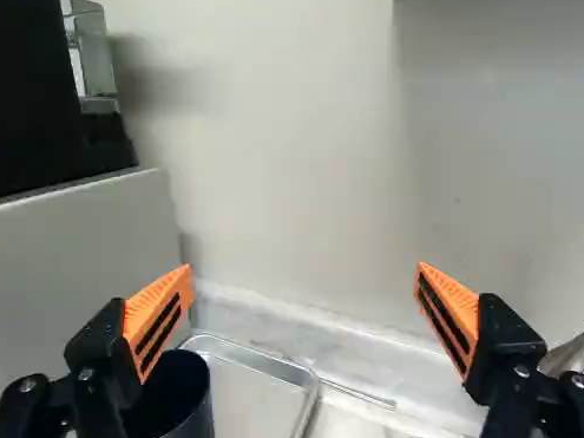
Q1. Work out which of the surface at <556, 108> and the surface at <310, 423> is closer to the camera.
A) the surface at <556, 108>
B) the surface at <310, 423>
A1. A

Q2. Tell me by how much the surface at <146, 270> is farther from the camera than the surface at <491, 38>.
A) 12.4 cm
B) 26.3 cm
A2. A

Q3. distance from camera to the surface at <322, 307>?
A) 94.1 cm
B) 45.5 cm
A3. B

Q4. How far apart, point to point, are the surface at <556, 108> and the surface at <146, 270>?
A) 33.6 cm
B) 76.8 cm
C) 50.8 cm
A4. C

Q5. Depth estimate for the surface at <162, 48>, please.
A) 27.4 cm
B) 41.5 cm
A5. B

